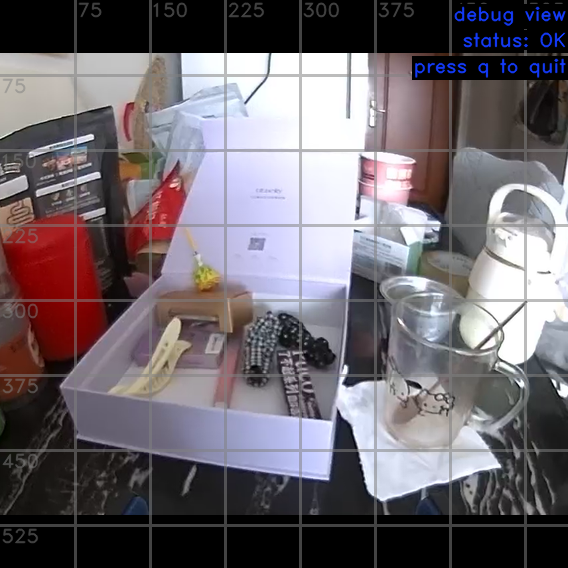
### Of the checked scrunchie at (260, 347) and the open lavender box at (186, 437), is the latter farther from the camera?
No

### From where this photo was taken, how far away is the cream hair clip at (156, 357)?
Estimated at 14.6 inches.

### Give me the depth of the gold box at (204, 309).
The camera is 16.5 inches from the gold box at (204, 309).

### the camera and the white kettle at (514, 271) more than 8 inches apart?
Yes

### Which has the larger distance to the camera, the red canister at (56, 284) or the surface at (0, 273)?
The farther one is the red canister at (56, 284).

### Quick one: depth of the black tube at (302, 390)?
13.2 inches from the camera.

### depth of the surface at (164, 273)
It's about 18.9 inches away.

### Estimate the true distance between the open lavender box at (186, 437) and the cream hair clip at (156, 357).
Around 4.4 inches, point to point.

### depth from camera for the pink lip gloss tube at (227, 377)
I'd estimate 14.4 inches.

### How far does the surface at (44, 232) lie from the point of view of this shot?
14.9 inches or so.

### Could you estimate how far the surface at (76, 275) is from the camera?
15.7 inches from the camera.

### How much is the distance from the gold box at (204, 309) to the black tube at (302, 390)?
Roughly 5.6 inches.

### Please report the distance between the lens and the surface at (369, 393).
Around 14.3 inches.

